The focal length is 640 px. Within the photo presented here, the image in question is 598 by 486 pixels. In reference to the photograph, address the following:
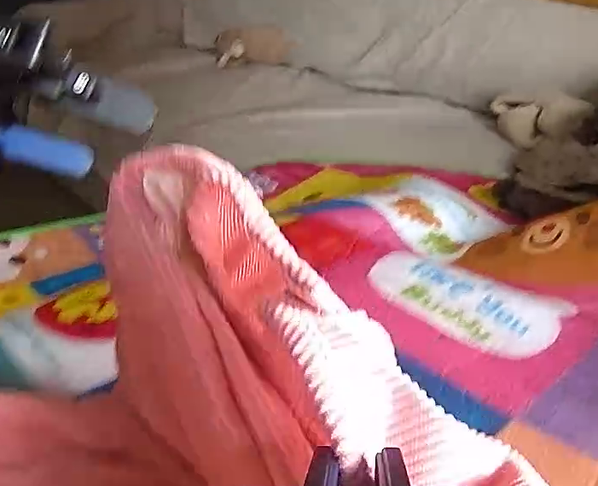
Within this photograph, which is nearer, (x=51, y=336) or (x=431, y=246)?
(x=51, y=336)

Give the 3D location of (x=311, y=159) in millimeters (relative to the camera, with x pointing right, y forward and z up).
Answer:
(20, 1032, 136)

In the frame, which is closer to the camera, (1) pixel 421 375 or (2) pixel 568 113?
(1) pixel 421 375

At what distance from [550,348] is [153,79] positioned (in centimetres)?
138.8

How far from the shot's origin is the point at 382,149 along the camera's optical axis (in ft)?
3.473

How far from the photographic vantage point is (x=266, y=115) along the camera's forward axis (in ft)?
4.040

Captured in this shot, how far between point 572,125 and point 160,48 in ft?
4.739

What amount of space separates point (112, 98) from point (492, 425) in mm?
264

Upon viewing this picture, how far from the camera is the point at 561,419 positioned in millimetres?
343

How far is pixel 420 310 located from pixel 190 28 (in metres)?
1.976

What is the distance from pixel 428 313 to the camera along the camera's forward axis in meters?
0.438

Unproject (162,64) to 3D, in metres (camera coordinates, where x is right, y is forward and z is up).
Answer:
(-0.379, 1.688, 0.495)

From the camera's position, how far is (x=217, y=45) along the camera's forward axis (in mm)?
1683

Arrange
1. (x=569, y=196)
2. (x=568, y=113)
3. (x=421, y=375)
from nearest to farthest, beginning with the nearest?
(x=421, y=375) → (x=569, y=196) → (x=568, y=113)

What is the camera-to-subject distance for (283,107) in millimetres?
1383

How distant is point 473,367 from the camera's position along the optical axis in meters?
0.389

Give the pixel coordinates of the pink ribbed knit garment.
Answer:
[209,333]

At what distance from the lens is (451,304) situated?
449 mm
